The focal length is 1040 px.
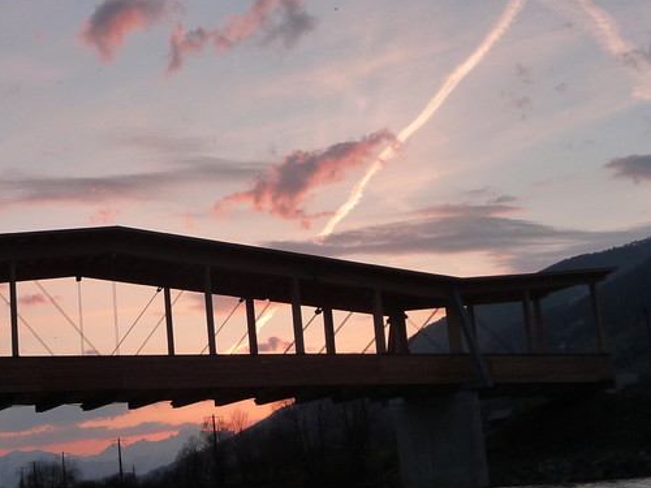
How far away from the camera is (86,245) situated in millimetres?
42235

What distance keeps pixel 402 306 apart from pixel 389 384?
11.7 metres

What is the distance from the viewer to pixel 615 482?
149ft

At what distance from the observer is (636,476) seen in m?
50.6

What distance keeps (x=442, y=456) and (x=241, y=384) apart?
15081mm

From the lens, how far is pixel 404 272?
5348 centimetres

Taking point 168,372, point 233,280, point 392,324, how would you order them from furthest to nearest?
point 392,324, point 233,280, point 168,372

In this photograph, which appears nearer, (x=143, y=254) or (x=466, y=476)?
(x=143, y=254)

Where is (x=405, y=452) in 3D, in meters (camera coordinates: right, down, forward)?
(4.20, 11.09, 55.84)

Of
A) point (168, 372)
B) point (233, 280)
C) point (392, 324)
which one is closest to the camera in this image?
point (168, 372)

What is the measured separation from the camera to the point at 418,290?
55270 millimetres

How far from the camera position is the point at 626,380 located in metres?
58.6

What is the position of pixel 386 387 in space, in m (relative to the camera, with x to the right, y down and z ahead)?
(2.78, 6.71, 49.14)

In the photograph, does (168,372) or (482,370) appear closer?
(168,372)

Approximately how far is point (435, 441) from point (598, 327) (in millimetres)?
10807

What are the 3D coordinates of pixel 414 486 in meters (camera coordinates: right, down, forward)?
(4.59, 12.62, 54.68)

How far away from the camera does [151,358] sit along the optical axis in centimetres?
4101

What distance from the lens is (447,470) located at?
176ft

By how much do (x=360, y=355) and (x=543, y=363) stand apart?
41.7 feet

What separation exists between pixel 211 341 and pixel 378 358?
28.8 ft

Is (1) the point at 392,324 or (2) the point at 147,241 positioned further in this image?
(1) the point at 392,324

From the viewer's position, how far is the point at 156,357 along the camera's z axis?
41.2 meters

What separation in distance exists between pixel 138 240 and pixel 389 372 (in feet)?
44.1
